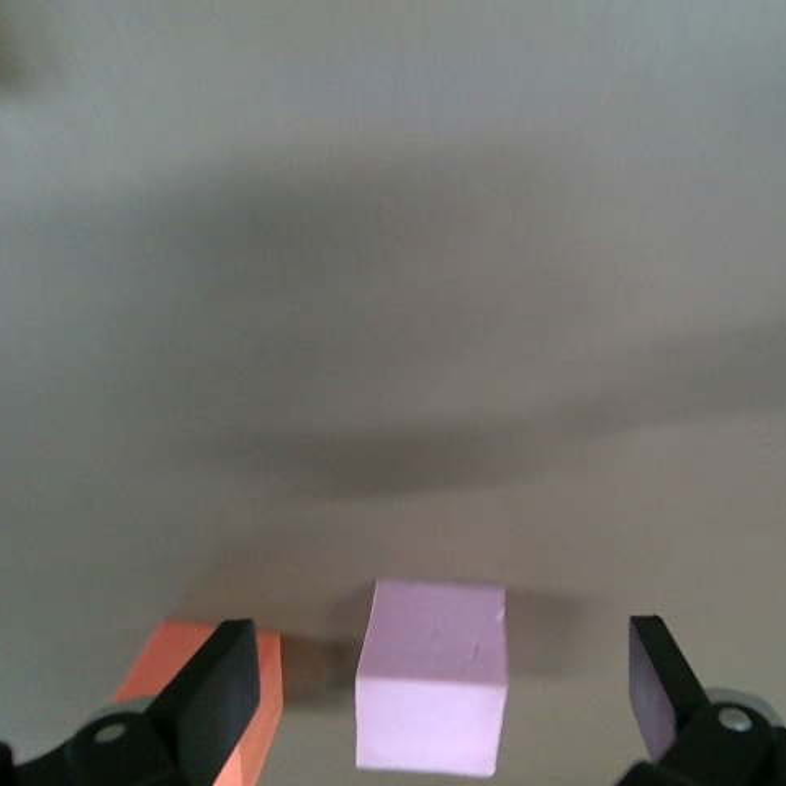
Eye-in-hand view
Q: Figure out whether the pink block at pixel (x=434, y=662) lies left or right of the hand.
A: Looks like left.
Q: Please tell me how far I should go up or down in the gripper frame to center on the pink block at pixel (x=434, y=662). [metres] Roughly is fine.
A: The up/down offset of the pink block at pixel (x=434, y=662) from the tool axis, in the tool frame, is 0.07 metres down.
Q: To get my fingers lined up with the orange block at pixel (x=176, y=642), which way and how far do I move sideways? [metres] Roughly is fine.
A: From here, 0.14 metres left.
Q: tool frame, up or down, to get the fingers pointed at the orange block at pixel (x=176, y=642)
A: In the gripper's frame, pointing straight at the orange block at pixel (x=176, y=642) requires the gripper to move down.
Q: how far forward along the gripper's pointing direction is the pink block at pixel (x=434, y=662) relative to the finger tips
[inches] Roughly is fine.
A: I'd say 4 inches.
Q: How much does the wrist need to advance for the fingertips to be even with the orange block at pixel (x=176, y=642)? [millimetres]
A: The orange block at pixel (x=176, y=642) is 141 millimetres ahead.
